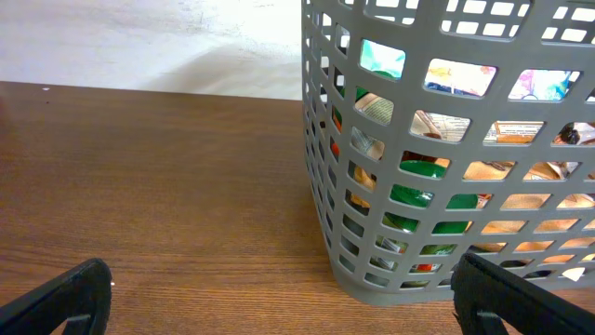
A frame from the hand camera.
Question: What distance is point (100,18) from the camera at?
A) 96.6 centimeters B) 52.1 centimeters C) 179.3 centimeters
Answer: B)

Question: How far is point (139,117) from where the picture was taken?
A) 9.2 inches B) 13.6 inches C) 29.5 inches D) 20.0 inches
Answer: D)

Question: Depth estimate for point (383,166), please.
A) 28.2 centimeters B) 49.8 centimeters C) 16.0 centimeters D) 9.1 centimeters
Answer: C)

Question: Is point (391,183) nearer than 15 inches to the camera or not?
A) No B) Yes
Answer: B)

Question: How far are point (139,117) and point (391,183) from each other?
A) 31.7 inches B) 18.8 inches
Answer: B)

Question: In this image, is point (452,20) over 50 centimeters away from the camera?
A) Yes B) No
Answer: B)

